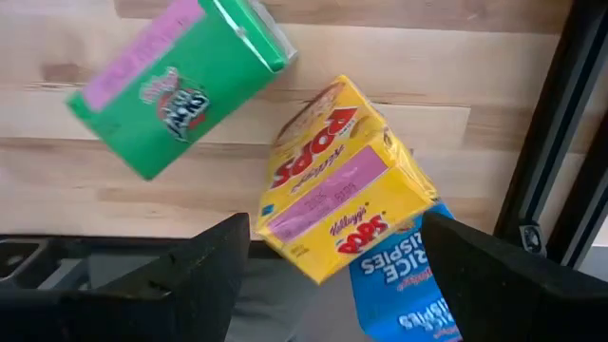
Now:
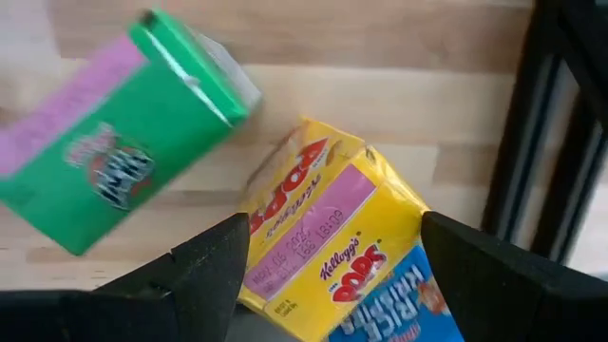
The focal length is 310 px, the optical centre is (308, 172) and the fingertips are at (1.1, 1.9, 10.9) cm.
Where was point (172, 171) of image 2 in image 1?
[223, 112]
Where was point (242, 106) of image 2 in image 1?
[283, 57]
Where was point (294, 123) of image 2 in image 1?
[326, 81]
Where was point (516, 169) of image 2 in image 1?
[550, 133]
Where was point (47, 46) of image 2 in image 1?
[109, 7]
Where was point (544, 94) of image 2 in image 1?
[589, 55]
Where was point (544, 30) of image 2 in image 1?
out of view
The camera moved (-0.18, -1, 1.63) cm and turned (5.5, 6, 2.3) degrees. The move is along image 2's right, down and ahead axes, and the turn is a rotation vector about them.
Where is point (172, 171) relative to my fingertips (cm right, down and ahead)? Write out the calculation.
Match in image 1: (223, 112)
Lens distortion: small
With the camera's turn undone = (223, 112) rotated by (-5.5, -6, -2.3) degrees = (187, 145)
Shift in y = 145 - 171 = -26 px
Pixels from centre = 145 - 172 = -27 px
Depth = (focal length · move down - pixels from centre · move ahead) / shift = (310 · (-1) - (-27) · 1.63) / (-26) = (-310 - (-44.01)) / (-26) = -265.99 / (-26) = 10.2 cm
Right of the camera = (x - centre x) · depth / focal length = (172 - 308) · 10.2 / 310 = -4.5 cm
Down from the camera = (y - centre y) · depth / focal length = (171 - 172) · 10.2 / 310 = 0.0 cm
From the fingertips = (right, down, depth) - fingertips = (-4.5, 0.0, 10.2) - (1.1, 1.9, 10.9) = (-5.6, -1.9, -0.7) cm
Would the fingertips close on that exact spot? no
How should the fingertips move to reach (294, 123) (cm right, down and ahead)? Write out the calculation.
Match in image 1: (326, 81)
Lens distortion: small
With the camera's turn undone = (326, 81) rotated by (-5.5, -6, -2.3) degrees = (290, 113)
Shift in y = 113 - 123 = -10 px
Pixels from centre = 113 - 172 = -59 px
Depth = (focal length · move down - pixels from centre · move ahead) / shift = (310 · (-1) - (-59) · 1.63) / (-10) = (-310 - (-96.17)) / (-10) = -213.83 / (-10) = 21.4 cm
Right of the camera = (x - centre x) · depth / focal length = (294 - 308) · 21.4 / 310 = -1.0 cm
Down from the camera = (y - centre y) · depth / focal length = (123 - 172) · 21.4 / 310 = -3.4 cm
From the fingertips = (right, down, depth) - fingertips = (-1.0, -3.4, 21.4) - (1.1, 1.9, 10.9) = (-2.1, -5.3, 10.5) cm
Would the fingertips close on that exact spot? no
